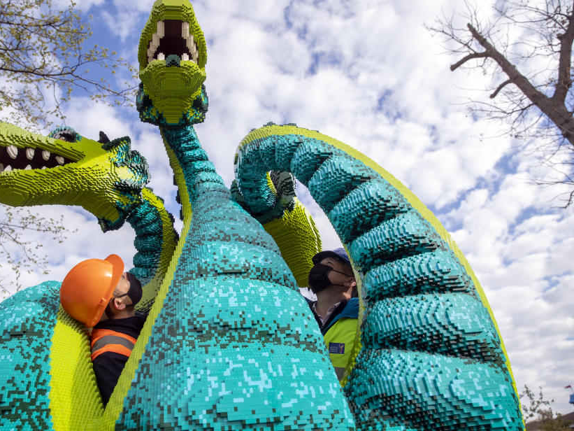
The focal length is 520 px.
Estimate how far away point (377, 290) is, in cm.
195.4
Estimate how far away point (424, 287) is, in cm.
186.8
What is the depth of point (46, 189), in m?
3.07
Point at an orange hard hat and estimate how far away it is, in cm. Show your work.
Location: (90, 287)
Edge pixels: (70, 315), (114, 254)
Apparent size = √((114 - 70)² + (315 - 254)²) = 75 px
Real size ≈ 29.9 cm
Distance = focal length × real size / apparent size = 520 × 29.9 / 75 = 207.3 cm
